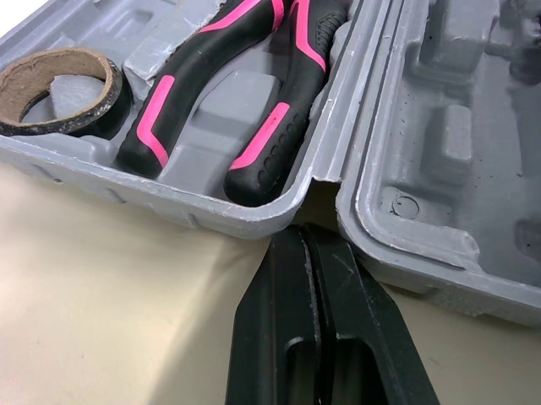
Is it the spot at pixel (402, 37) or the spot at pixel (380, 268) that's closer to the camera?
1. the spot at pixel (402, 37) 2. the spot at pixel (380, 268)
2.

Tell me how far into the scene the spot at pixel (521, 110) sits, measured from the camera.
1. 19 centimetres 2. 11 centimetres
2.

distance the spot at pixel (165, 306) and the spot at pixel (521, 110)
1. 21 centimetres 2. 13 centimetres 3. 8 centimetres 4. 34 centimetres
2.

